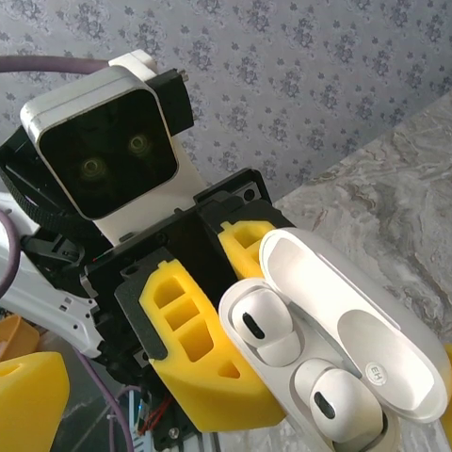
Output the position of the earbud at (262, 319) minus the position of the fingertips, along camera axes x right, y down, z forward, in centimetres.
(0.4, -1.2, -0.2)
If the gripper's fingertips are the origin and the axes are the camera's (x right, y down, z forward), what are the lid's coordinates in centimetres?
(3.3, -0.6, -1.5)
